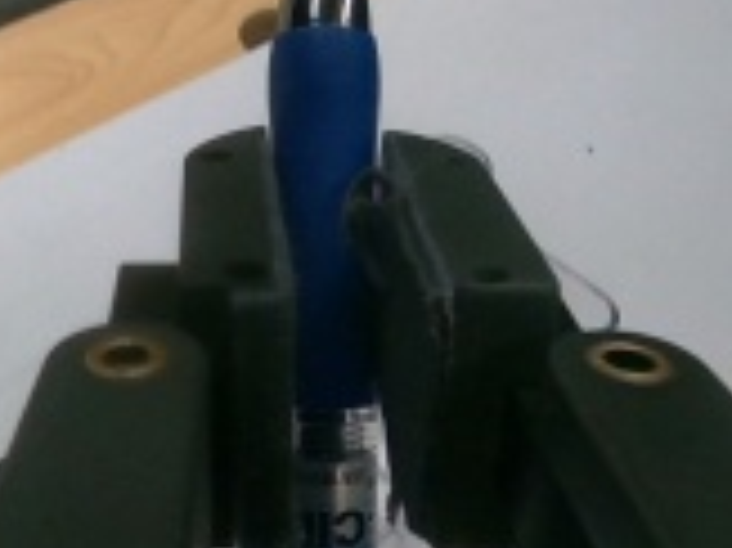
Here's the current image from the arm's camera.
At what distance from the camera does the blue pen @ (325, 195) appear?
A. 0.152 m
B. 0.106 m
B
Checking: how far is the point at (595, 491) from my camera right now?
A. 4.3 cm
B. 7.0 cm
B
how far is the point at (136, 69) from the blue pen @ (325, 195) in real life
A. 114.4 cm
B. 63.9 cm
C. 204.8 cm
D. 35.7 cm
D
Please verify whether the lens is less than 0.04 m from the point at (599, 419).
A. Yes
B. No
B
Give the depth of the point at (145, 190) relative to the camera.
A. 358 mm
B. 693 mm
A
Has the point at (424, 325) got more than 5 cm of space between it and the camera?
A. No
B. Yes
B
